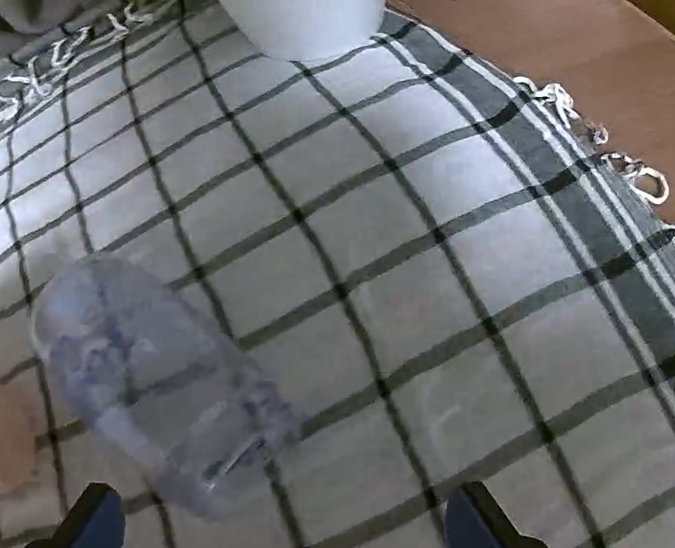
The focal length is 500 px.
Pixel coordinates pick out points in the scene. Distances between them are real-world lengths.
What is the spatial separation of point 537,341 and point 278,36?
0.260m

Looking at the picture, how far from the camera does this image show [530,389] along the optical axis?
203 mm

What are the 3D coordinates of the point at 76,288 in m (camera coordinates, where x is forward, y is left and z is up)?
(0.189, 0.109, -0.003)

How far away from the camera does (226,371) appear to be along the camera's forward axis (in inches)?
6.93

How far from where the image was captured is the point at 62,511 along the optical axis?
209 mm

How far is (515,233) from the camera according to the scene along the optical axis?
240mm

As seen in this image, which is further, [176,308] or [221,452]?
[176,308]

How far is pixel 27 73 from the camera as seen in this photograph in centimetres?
38.7

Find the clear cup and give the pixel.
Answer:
(164, 392)

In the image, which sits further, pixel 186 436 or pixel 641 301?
pixel 641 301

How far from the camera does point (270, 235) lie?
0.266 meters

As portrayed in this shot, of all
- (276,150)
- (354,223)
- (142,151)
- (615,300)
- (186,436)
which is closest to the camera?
(186,436)

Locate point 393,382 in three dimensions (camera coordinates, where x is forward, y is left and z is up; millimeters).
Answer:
(215, -25, -47)

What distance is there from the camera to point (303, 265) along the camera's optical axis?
25.3 centimetres

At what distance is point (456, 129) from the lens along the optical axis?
11.00 inches

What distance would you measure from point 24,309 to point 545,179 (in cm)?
32.6

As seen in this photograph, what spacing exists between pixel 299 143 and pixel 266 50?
0.347 feet

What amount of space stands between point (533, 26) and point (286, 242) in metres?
0.263
